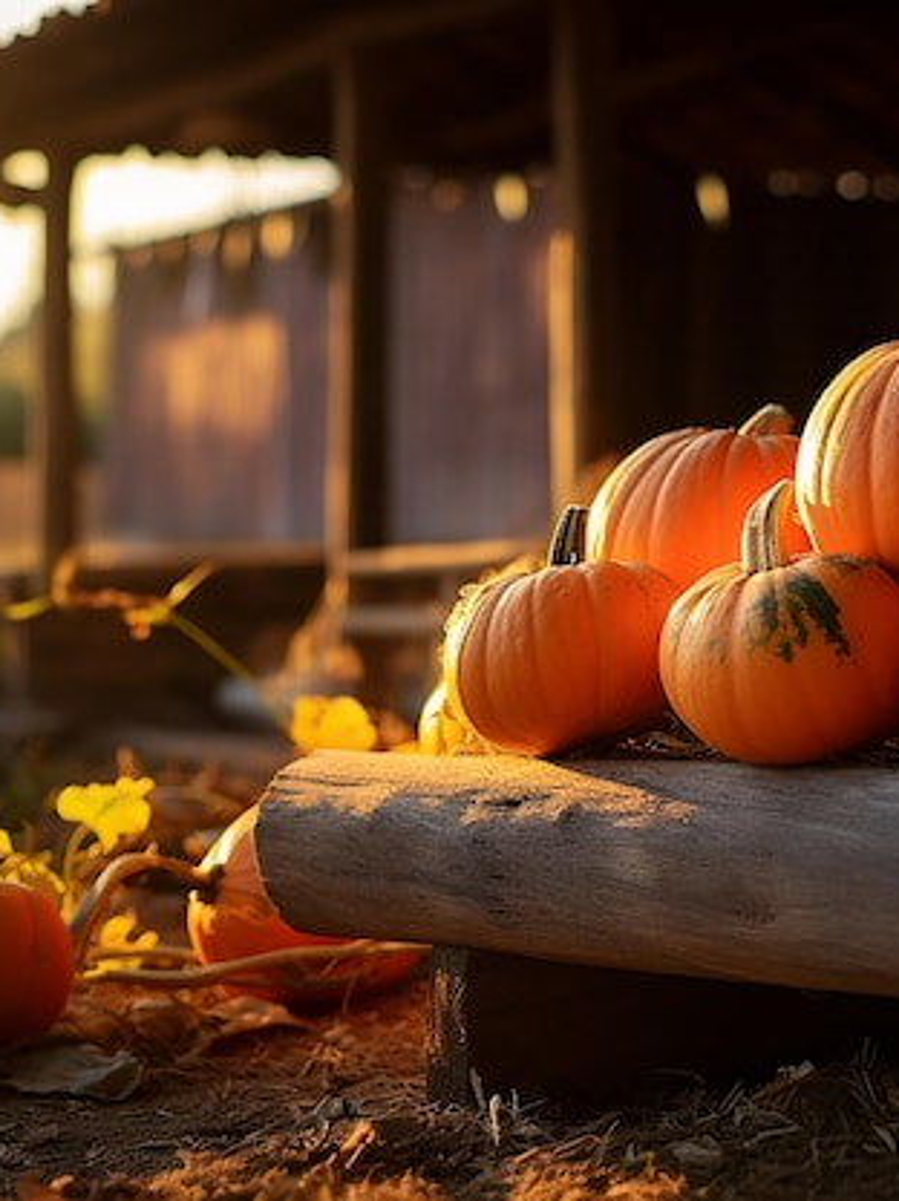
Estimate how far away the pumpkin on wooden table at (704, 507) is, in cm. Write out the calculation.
Edge pixels: (778, 404), (662, 576)
Physical size ≈ 33.3 cm
Size in pixels = √((778 - 662)² + (576 - 404)²) = 207 px
Focal length ≈ 2020 px
Distance = focal length · physical size / size in pixels = 2020 · 33.3 / 207 = 325.0 cm
